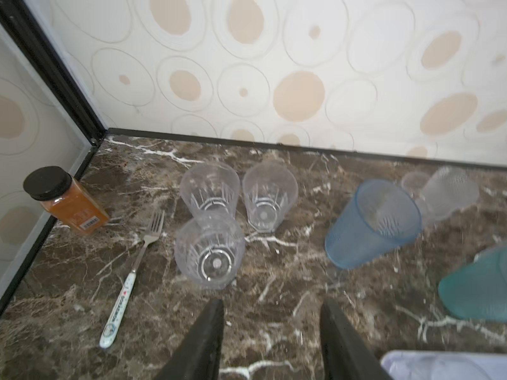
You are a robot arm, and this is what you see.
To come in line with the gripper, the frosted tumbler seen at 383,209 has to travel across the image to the left.
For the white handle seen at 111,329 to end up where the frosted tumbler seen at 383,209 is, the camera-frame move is 36 cm right, 14 cm up and 3 cm forward.
